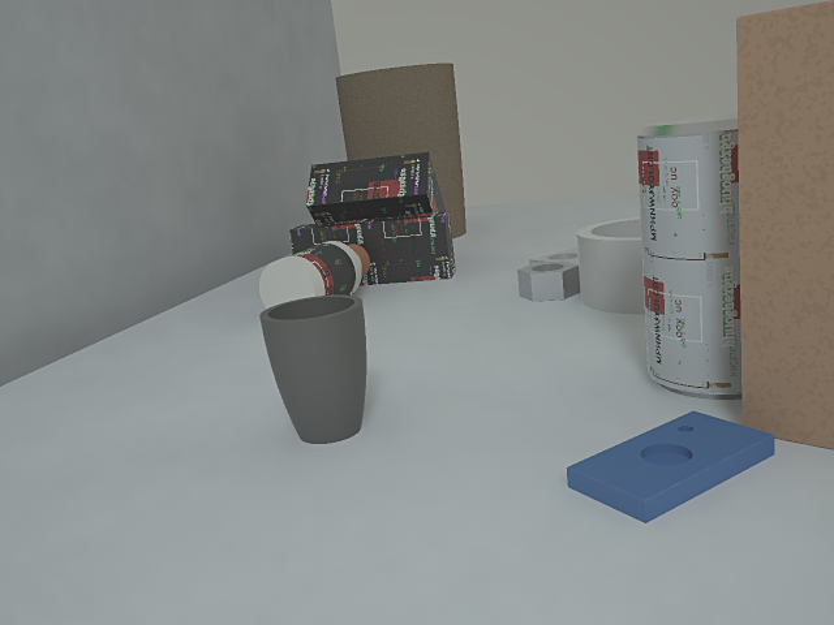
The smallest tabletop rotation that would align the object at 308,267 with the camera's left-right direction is 66 degrees.
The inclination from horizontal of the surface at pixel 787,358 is 90 degrees.
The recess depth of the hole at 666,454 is 0.4 cm.
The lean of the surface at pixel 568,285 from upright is 0 degrees.
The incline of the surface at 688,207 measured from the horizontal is 90 degrees.
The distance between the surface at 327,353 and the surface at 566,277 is 26.6 cm.
